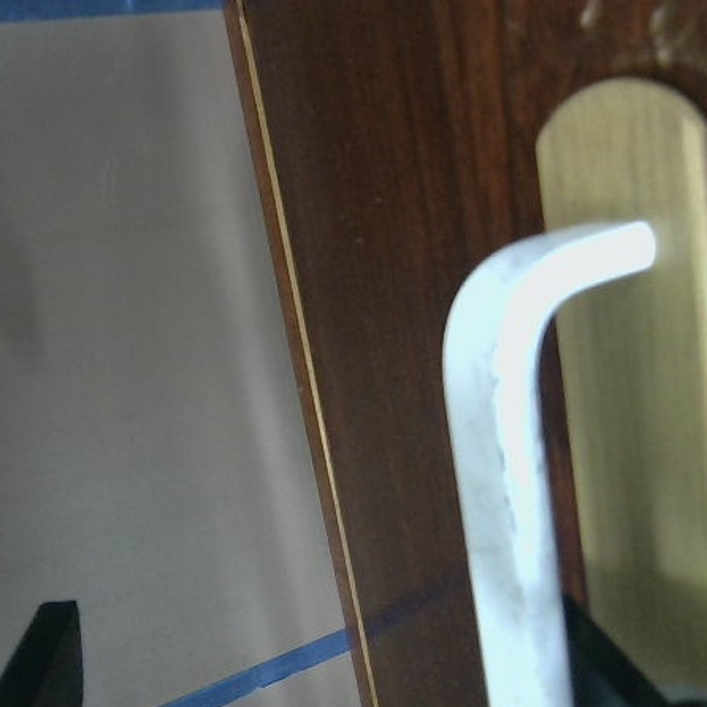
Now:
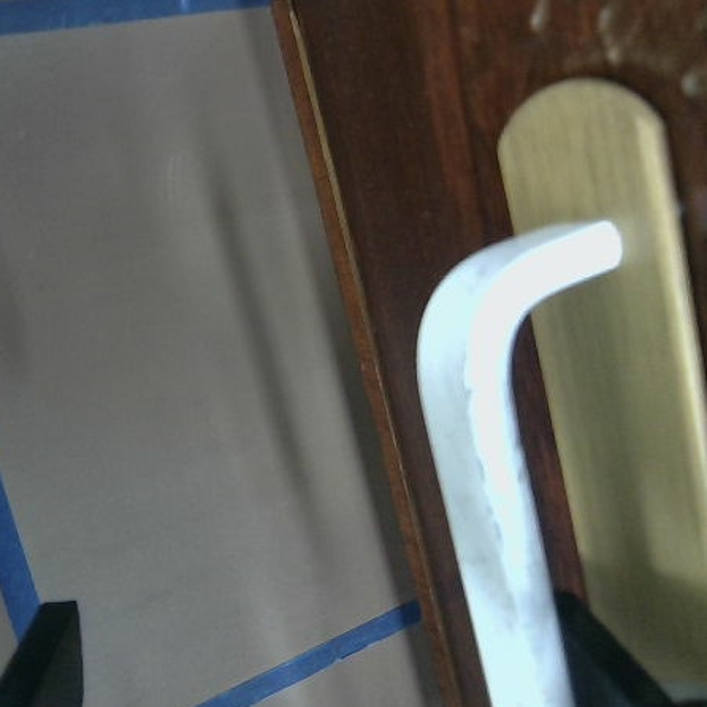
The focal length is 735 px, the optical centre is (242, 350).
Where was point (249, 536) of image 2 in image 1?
[170, 559]
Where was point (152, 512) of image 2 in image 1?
[68, 530]
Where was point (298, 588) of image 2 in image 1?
[220, 614]
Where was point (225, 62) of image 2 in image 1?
[171, 67]
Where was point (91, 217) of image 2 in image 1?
[16, 222]
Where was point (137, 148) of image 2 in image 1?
[69, 152]
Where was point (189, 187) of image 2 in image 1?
[124, 196]
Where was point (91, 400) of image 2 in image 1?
[7, 411]
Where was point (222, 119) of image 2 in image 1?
[164, 126]
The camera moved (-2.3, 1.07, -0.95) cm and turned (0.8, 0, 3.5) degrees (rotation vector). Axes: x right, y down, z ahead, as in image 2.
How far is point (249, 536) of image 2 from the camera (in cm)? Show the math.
Same point in image 1: (170, 559)
Lens distortion: small
Without the rotation = (170, 559) rotated by (-0.8, 0, -3.5) degrees = (183, 574)
Shift in x = 183 − 249 = -66 px
Pixels from centre = 183 − 242 = -59 px
Depth = (focal length × move right − pixels from centre × move ahead) / shift = (735 × (-2.3) − (-59) × (-0.95)) / (-66) = (-1690.5 − 56.05) / (-66) = -1746.55 / (-66) = 26.5 cm
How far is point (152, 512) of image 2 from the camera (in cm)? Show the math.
Same point in image 1: (68, 530)
Lens distortion: small
Without the rotation = (68, 530) rotated by (-0.8, 0, -3.5) degrees = (79, 551)
Shift in x = 79 − 152 = -73 px
Pixels from centre = 79 − 242 = -163 px
Depth = (focal length × move right − pixels from centre × move ahead) / shift = (735 × (-2.3) − (-163) × (-0.95)) / (-73) = (-1690.5 − 154.85) / (-73) = -1845.35 / (-73) = 25.3 cm
